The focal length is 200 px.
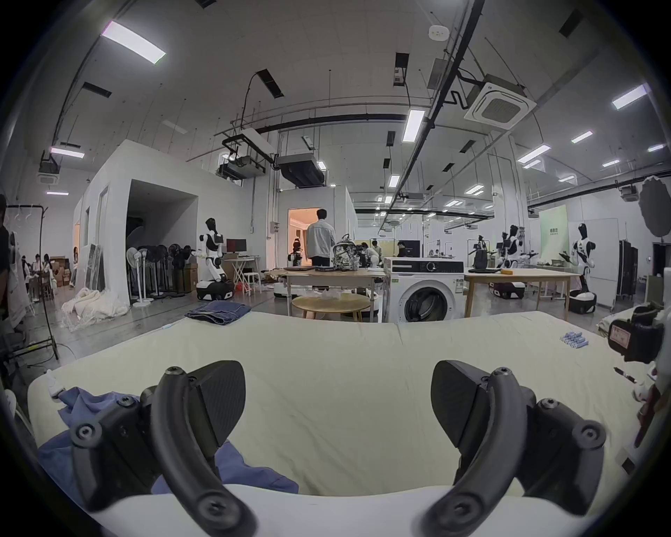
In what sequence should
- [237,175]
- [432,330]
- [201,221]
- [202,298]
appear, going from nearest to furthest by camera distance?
[432,330]
[202,298]
[201,221]
[237,175]

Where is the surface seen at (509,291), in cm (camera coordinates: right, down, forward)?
(357.2, 46.7, 308.2)

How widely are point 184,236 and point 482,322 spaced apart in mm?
5648

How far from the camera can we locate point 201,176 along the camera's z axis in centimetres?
398.8

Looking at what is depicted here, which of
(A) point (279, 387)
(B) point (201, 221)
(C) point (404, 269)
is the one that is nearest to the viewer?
(A) point (279, 387)

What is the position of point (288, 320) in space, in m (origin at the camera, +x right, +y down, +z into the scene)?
(-0.229, 0.248, 0.932)

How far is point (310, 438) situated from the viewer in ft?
0.892

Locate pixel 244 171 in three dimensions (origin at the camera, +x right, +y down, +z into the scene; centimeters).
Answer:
(-279.2, -297.3, 521.8)

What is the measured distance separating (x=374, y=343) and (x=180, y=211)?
18.389 feet

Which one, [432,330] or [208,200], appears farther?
[208,200]

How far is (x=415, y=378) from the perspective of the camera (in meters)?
0.455

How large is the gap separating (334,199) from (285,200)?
1709mm

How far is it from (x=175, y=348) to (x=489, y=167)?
8.598 metres

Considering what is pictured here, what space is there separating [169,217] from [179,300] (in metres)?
2.624

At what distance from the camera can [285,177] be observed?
5.424m

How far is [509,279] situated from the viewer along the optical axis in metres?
1.247

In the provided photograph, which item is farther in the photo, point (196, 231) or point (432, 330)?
point (196, 231)

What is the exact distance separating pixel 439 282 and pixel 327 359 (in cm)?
111.7

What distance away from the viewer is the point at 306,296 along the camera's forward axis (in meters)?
2.014

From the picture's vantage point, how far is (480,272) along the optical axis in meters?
1.437

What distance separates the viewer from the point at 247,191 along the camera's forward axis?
19.091ft

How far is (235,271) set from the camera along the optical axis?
14.051ft
